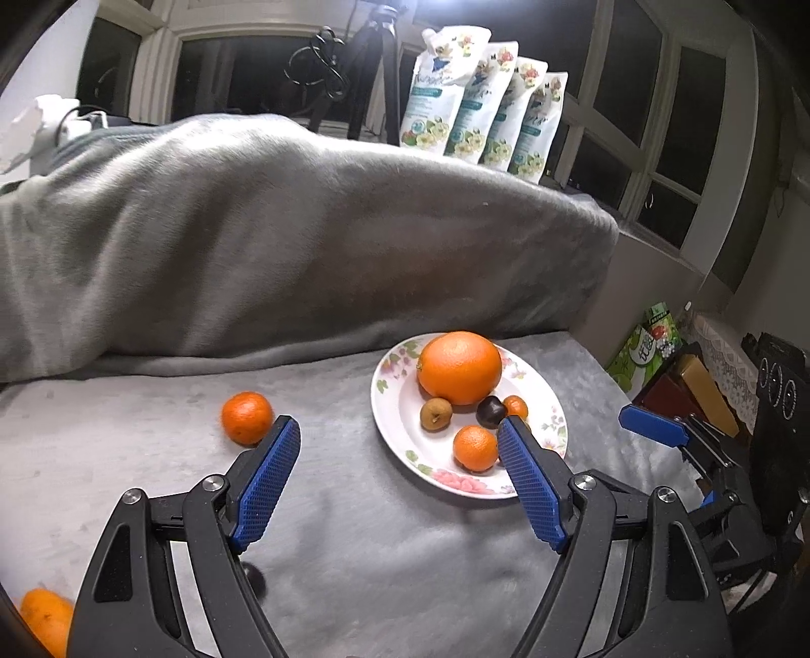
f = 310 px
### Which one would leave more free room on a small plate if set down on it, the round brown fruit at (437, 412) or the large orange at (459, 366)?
The round brown fruit

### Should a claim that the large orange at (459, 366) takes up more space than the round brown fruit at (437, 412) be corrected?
No

